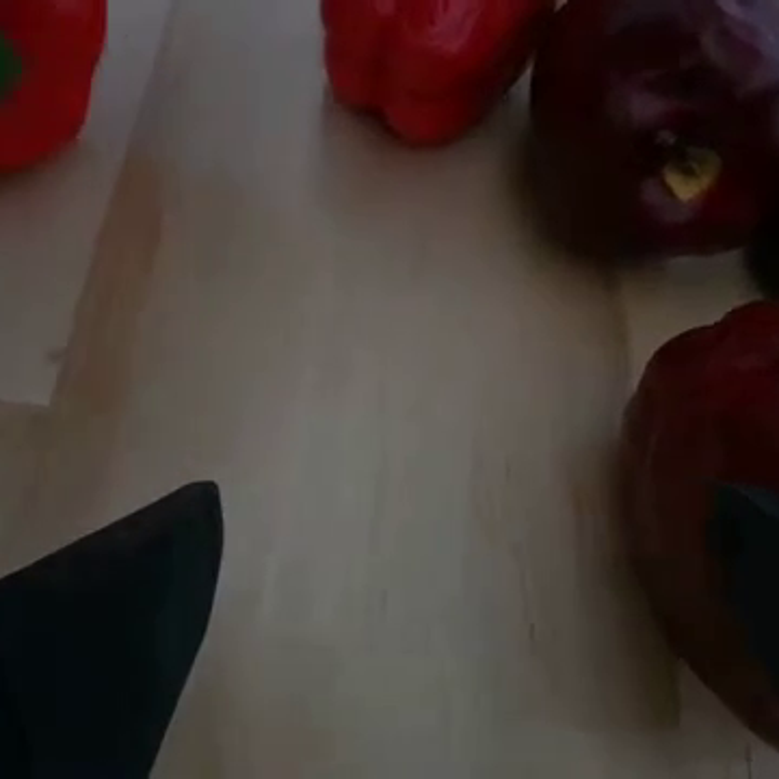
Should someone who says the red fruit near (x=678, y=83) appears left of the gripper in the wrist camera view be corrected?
Yes.
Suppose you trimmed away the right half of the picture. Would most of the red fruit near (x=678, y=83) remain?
No.
